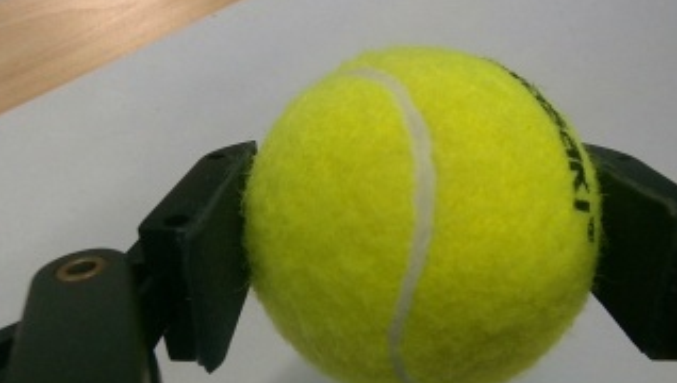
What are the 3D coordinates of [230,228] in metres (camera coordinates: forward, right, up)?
(0.093, -0.021, -0.007)

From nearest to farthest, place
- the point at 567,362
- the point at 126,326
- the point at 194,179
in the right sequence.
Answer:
the point at 126,326
the point at 194,179
the point at 567,362

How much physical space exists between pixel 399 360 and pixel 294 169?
39mm

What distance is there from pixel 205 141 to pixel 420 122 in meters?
0.174

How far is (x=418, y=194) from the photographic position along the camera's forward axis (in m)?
0.074

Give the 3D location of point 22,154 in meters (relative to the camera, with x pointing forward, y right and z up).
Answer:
(0.228, -0.145, 0.017)

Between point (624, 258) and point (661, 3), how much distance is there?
0.983 ft

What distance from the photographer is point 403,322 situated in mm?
76

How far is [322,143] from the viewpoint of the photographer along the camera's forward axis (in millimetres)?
82

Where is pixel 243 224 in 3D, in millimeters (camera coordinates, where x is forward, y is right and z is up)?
(98, -19, -7)

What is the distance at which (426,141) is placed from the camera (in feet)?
0.250

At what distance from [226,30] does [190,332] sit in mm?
219

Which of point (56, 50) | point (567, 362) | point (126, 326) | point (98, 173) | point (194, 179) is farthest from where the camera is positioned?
point (56, 50)

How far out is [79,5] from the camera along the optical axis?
0.988 feet

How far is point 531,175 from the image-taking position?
7.6 cm

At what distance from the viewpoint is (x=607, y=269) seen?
0.298ft

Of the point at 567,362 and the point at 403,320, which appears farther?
the point at 567,362

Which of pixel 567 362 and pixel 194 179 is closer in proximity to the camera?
pixel 194 179

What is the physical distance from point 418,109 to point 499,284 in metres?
0.032

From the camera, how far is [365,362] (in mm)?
82

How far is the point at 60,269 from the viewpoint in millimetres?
78

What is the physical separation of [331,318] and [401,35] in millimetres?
222

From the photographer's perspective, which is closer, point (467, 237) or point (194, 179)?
point (467, 237)
